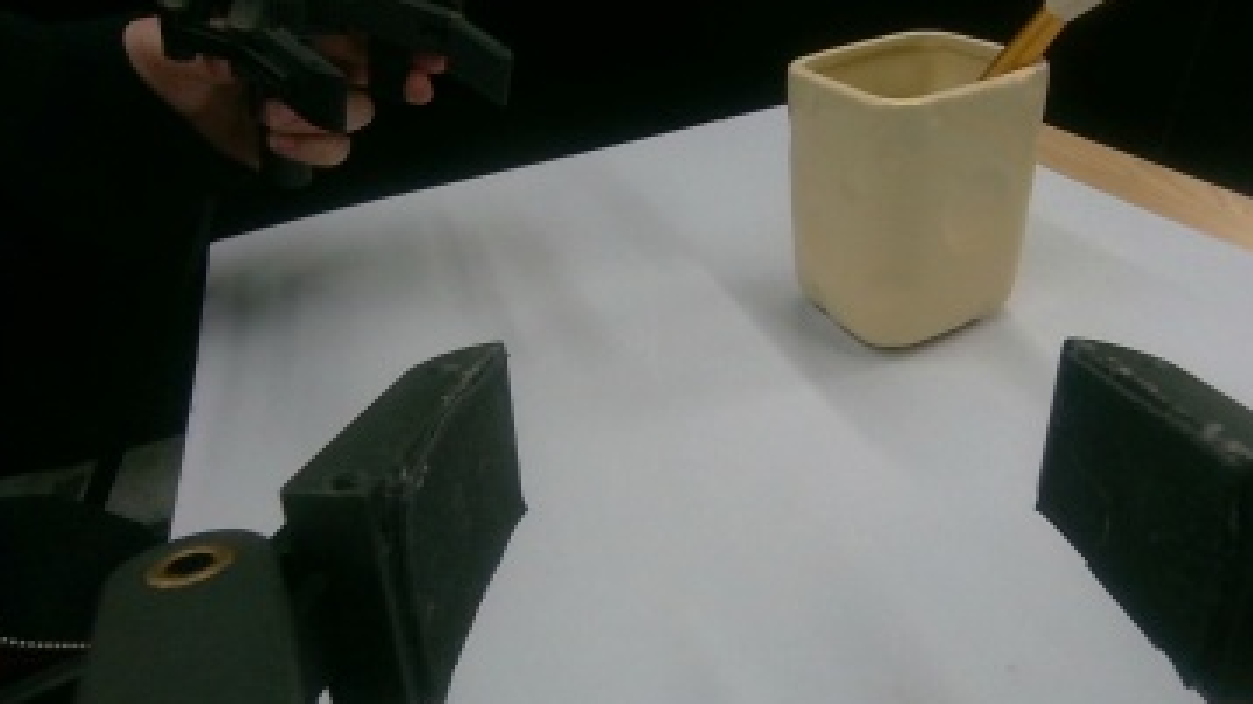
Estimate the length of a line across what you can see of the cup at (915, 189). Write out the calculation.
True size ≈ 9.8 cm
Opposite edges: (792, 189), (1030, 189)
Size in the image = 1030 - 792 = 238 px
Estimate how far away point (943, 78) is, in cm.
33.8
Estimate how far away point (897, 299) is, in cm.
31.7
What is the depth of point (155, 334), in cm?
111.8
